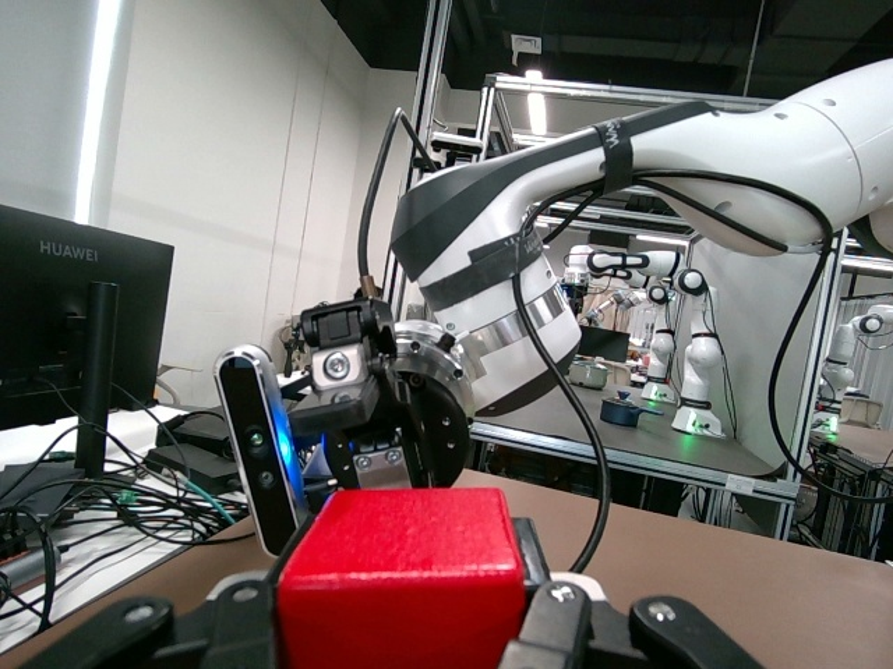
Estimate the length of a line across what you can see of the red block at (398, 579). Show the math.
Actual size ≈ 5.0 cm
Endpoints: (281, 579), (522, 579)
Size in pixels = 522 - 281 = 241 px
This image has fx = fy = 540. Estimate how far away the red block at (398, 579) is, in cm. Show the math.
Distance from the camera = focal length * actual size / size in pixels = 540 * 5.0 / 241 = 11.2 cm
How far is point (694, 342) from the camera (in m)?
2.463
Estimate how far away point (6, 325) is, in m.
0.773
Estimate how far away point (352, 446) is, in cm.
31.4
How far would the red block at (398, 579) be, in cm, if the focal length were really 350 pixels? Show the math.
Distance from the camera = focal length * actual size / size in pixels = 350 * 5.0 / 241 = 7.3 cm
